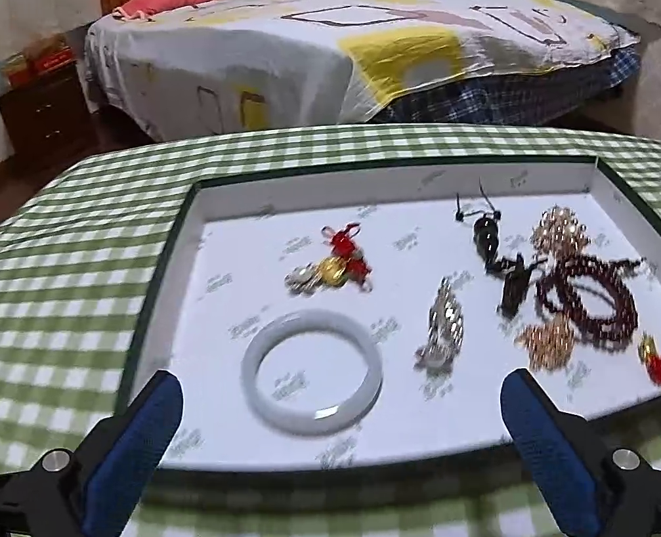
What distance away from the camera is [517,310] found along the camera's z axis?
213 millimetres

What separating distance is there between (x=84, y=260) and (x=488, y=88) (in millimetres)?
637

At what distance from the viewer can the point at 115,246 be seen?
29.2 centimetres

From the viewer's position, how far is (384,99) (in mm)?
460

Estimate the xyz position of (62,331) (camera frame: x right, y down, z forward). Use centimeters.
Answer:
(-18.2, 4.3, 22.9)

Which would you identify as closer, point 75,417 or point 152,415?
point 152,415

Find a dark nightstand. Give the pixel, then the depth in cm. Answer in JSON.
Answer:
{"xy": [44, 110], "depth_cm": 148.0}

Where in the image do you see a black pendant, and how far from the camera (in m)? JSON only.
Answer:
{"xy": [488, 235], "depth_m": 0.248}

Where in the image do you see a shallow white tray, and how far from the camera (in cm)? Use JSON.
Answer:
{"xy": [612, 189], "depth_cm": 26.1}

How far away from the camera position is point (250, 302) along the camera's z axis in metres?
0.236

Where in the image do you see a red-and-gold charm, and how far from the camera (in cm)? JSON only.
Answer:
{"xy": [337, 264], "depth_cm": 24.5}

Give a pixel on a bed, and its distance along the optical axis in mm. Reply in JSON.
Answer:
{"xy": [343, 44], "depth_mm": 442}

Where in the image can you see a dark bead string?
(593,294)

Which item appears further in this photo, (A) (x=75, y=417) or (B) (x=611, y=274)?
(B) (x=611, y=274)

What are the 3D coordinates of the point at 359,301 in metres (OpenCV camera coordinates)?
(0.016, 0.019, 0.230)

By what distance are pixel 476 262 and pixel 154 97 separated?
1.099 metres

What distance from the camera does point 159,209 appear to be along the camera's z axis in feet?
1.122

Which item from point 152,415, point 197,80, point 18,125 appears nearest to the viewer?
point 152,415

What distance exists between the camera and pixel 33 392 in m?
0.193

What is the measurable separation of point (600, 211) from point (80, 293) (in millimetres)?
407

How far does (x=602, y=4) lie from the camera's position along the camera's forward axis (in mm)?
1008

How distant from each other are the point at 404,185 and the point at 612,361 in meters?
0.187

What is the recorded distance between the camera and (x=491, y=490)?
145 mm
